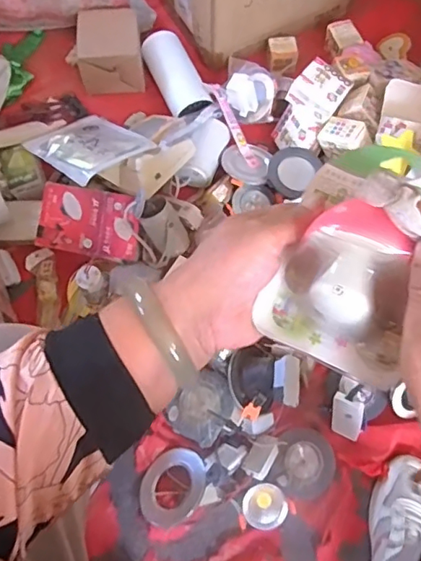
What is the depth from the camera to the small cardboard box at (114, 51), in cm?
98.5
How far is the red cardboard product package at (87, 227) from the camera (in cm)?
82.6
